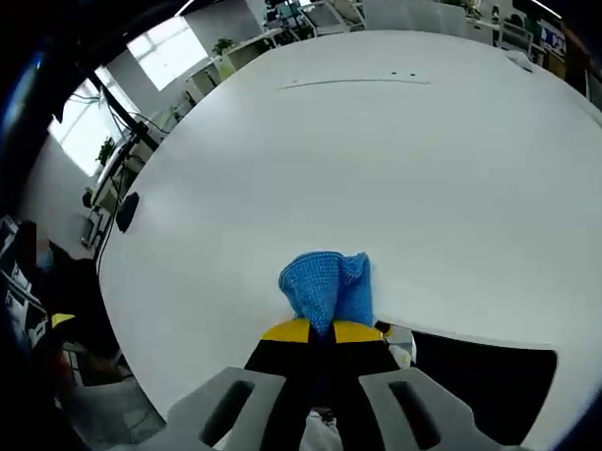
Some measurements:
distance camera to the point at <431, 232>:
136 mm
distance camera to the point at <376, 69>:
300 mm
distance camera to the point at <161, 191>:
337 mm
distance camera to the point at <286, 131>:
266 mm
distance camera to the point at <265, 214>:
201 mm
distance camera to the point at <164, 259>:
232 mm
